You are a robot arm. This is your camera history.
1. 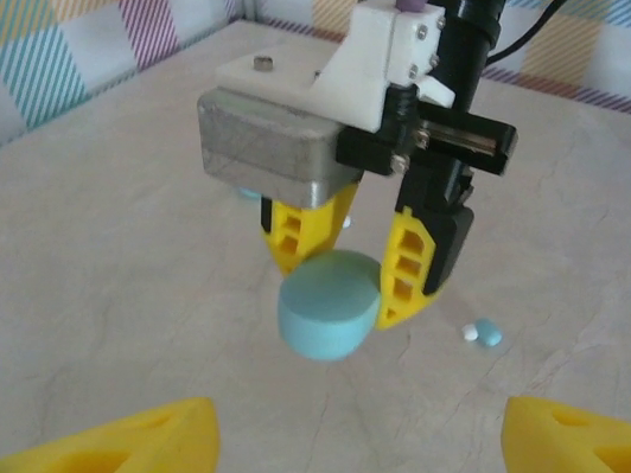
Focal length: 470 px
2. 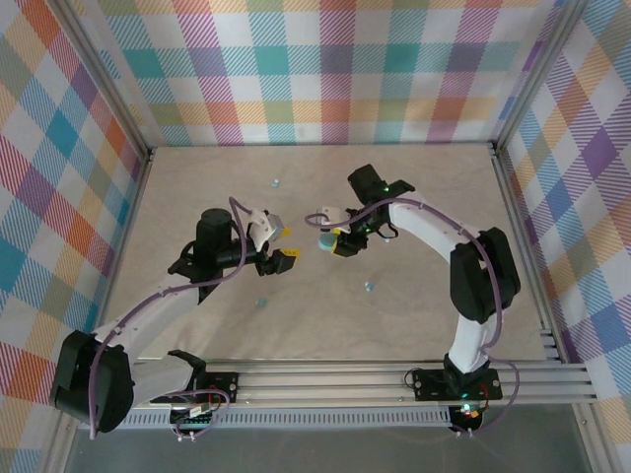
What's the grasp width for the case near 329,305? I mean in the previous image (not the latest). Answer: around 4 centimetres
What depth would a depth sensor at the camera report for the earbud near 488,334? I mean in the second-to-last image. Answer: around 33 centimetres
